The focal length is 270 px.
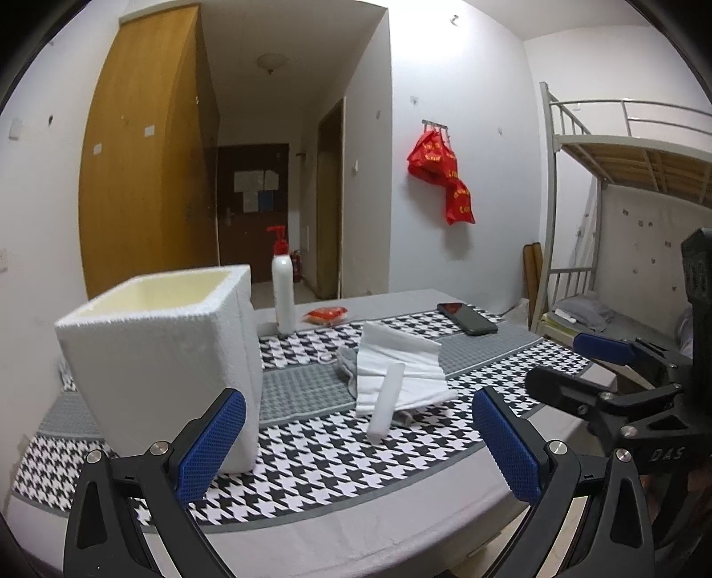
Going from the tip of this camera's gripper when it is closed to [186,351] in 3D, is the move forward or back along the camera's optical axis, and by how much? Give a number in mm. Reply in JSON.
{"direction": "forward", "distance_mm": 28}

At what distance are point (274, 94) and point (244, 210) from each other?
168.6 centimetres

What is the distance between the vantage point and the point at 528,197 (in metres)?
1.89

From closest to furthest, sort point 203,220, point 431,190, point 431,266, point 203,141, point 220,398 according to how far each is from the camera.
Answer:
point 220,398 → point 431,190 → point 431,266 → point 203,141 → point 203,220

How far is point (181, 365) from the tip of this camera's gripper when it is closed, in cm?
12.7

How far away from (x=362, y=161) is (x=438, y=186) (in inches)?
23.01

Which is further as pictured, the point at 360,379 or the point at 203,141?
the point at 203,141

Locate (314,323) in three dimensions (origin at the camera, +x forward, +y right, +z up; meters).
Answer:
(0.556, -0.089, -0.030)

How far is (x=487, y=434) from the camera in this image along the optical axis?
91 millimetres

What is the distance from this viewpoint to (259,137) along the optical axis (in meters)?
3.16

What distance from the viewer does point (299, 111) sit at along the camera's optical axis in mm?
3204

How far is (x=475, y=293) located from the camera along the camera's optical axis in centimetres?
192.6

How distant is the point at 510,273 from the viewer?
6.684 ft

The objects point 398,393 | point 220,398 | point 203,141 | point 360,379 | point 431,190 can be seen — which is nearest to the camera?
point 220,398

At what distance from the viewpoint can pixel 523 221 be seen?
193.7cm

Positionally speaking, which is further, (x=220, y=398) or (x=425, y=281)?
(x=425, y=281)

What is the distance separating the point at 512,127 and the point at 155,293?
2.50 m

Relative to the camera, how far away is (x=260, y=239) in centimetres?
368.3

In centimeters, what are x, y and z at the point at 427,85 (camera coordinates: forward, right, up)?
(127.2, 44.5, 143.0)

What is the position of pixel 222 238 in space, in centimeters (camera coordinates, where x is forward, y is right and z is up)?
(345.6, -191.6, 99.8)

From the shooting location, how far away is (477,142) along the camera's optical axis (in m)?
1.53

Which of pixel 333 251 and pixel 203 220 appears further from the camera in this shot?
pixel 333 251

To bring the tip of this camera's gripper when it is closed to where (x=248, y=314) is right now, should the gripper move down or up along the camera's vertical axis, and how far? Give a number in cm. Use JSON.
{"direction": "up", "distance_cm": 3.0}

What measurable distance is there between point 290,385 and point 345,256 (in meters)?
1.94

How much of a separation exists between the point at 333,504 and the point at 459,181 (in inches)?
69.84

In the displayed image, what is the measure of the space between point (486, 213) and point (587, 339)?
74.54 inches

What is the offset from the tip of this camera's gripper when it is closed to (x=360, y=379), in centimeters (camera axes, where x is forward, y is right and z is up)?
(20.5, 0.3, -5.2)
